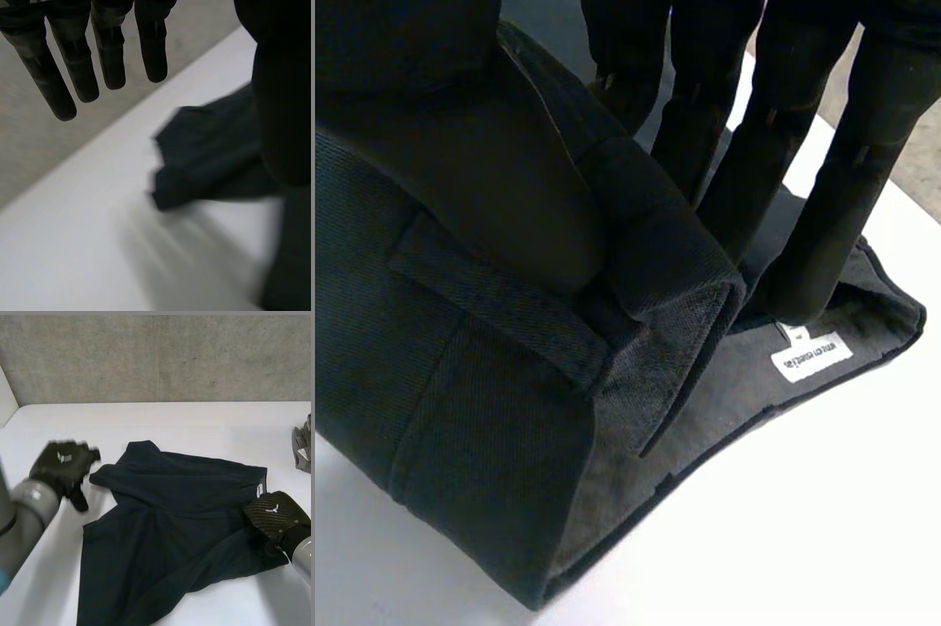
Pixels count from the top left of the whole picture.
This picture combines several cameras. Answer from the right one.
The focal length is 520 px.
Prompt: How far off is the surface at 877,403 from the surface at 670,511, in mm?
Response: approx. 163 mm

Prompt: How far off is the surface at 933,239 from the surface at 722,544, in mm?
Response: approx. 538 mm

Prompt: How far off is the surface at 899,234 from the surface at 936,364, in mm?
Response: approx. 205 mm

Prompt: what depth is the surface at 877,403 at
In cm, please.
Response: approx. 27.9 cm

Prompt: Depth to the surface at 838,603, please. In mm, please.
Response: approx. 182 mm

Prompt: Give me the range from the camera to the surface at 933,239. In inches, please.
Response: approx. 22.7 in

